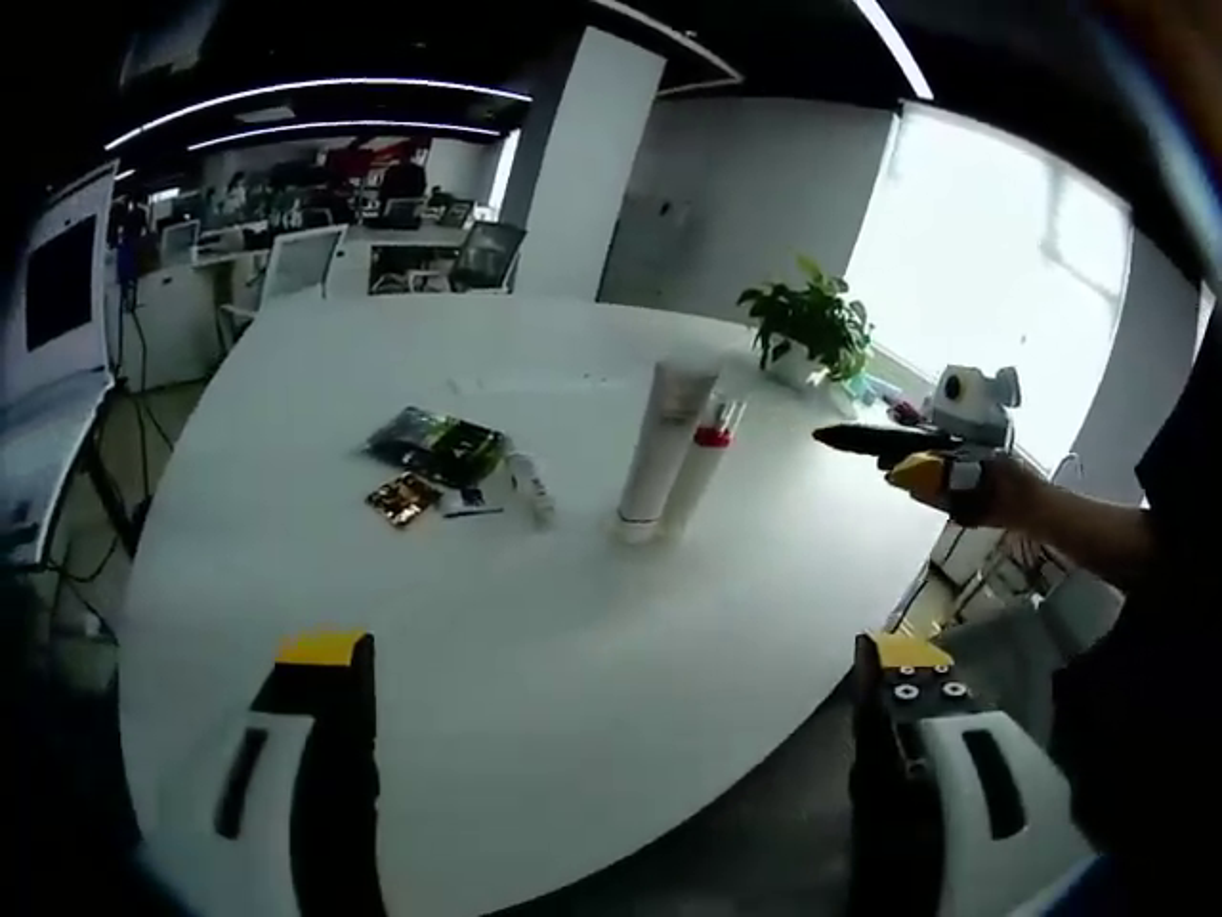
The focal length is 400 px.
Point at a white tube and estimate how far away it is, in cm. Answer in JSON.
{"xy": [680, 390], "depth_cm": 31.0}
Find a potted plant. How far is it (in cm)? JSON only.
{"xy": [812, 319], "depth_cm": 93.9}
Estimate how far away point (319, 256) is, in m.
1.23
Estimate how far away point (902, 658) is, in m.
0.08
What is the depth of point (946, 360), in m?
1.74
